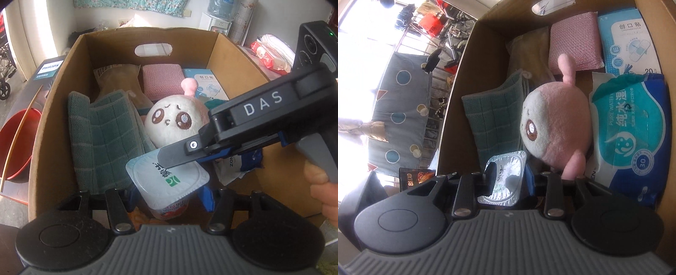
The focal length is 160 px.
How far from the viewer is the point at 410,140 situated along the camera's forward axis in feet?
6.75

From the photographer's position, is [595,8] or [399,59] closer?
[595,8]

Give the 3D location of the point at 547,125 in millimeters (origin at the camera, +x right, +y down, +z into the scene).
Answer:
(38, -3, 152)

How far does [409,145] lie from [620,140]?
8.316 feet

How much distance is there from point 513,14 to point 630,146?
0.881ft

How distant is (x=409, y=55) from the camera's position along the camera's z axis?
1839 millimetres

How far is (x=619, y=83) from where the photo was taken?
0.14 metres

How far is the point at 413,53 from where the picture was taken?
1.94 m

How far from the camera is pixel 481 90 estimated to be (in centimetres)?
26.8

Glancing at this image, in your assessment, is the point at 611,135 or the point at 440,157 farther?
the point at 440,157

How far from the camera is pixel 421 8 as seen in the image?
5.514ft

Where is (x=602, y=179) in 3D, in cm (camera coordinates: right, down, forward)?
(8.8, 4.7, 12.5)

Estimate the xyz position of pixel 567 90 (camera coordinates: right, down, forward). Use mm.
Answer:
(61, -40, 153)

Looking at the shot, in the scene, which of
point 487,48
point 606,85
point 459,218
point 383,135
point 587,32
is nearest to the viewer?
point 459,218

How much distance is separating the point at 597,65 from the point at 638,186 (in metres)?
0.16

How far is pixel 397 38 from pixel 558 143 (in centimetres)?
270.1

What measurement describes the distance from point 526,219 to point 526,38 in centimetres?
30.4

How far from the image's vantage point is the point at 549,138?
0.15m

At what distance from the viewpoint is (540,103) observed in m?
0.16

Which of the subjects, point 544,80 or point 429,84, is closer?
point 544,80

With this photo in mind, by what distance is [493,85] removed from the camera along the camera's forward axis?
0.932ft

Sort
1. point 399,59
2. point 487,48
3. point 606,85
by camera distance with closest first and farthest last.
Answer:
point 606,85
point 487,48
point 399,59

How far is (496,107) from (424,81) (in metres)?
2.27
